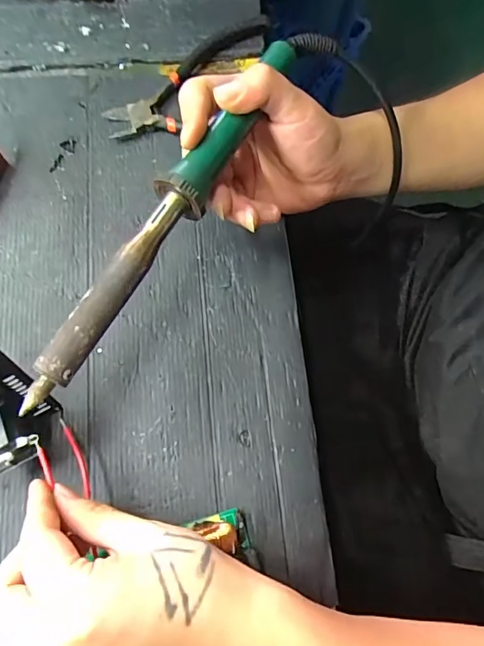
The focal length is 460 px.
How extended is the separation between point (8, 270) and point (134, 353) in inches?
4.39

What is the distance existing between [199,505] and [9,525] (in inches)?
4.53

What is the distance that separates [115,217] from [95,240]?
0.077 feet

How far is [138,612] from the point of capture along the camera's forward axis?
0.184m

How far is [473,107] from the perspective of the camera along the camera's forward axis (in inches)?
13.29

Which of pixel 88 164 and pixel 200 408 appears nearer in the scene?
pixel 200 408

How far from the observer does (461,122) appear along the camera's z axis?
0.333 m

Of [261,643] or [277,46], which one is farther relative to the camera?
[277,46]

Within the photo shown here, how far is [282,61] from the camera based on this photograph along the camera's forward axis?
29.9 cm

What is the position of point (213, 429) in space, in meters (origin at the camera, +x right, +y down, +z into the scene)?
(-0.019, 0.070, 0.301)

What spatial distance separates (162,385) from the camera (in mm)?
308

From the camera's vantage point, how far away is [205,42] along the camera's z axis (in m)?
0.390

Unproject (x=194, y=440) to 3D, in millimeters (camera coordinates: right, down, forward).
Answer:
(-31, 76, 299)

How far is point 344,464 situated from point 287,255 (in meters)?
0.231

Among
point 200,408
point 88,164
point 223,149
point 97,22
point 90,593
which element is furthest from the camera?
point 97,22

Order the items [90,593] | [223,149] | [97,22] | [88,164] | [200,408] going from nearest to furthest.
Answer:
1. [90,593]
2. [223,149]
3. [200,408]
4. [88,164]
5. [97,22]

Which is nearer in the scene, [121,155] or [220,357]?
[220,357]

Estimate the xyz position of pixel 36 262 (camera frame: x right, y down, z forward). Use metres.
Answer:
(-0.149, -0.044, 0.331)

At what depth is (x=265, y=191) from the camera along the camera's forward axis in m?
0.331

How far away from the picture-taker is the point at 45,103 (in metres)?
0.376

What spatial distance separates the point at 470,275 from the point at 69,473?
1.155 feet

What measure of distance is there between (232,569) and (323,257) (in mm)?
326

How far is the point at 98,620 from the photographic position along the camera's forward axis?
17.7 cm
